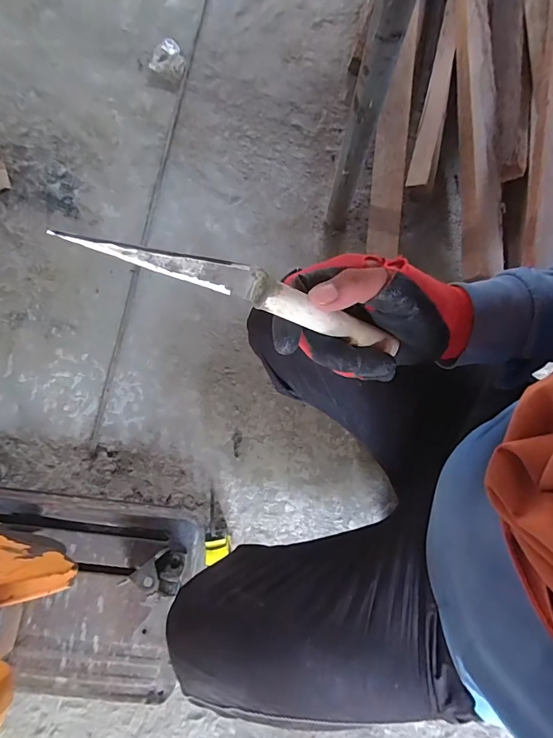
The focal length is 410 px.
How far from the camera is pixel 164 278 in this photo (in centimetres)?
85.5

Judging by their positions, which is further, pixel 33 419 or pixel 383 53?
pixel 33 419

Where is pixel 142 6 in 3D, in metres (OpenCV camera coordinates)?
(-0.341, -0.921, 1.019)

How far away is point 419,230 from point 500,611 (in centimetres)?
78.9

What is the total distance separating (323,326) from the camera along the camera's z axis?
276 millimetres

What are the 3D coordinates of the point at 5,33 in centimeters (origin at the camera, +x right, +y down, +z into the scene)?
(-66.9, -82.6, 99.4)

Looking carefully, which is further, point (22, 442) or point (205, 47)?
point (205, 47)

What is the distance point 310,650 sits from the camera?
1.381 ft

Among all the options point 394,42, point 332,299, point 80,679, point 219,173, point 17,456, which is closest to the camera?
point 332,299

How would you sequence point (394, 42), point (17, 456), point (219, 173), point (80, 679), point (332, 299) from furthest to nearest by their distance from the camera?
point (219, 173), point (17, 456), point (80, 679), point (394, 42), point (332, 299)

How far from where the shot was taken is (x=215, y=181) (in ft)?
2.977

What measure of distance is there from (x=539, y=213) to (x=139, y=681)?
0.992 metres

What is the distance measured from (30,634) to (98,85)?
45.24 inches

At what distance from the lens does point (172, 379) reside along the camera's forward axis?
796 mm

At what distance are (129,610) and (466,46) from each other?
1269mm

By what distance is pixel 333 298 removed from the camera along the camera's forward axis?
0.260 metres

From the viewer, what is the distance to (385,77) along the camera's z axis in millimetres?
554

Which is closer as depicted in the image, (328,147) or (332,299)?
(332,299)

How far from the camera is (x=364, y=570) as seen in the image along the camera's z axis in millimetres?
468

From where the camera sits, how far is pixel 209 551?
684 mm

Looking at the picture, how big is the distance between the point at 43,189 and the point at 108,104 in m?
0.267

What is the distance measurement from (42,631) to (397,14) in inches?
38.97

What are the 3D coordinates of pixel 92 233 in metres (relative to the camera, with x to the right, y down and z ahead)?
(-0.401, -0.297, 0.886)
